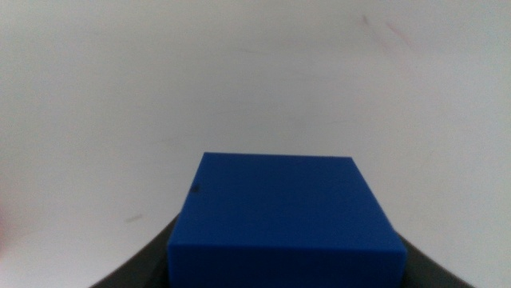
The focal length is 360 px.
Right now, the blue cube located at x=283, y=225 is 0.027 m from the gripper tips.
